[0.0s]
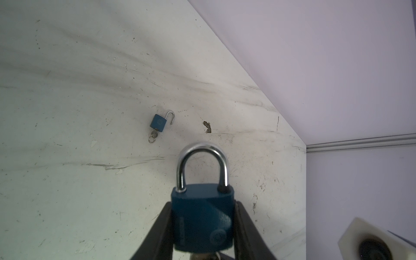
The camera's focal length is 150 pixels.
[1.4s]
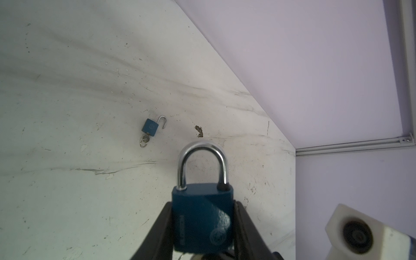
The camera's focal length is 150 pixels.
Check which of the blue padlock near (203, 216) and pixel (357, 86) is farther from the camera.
pixel (357, 86)

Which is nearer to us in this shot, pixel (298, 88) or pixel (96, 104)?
pixel (96, 104)

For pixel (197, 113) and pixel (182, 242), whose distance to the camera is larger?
pixel (197, 113)

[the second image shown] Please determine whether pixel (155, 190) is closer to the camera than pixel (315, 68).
yes

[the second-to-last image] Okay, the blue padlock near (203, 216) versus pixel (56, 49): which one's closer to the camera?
the blue padlock near (203, 216)

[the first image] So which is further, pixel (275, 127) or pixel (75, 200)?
pixel (275, 127)

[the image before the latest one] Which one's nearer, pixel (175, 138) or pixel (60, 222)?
pixel (60, 222)

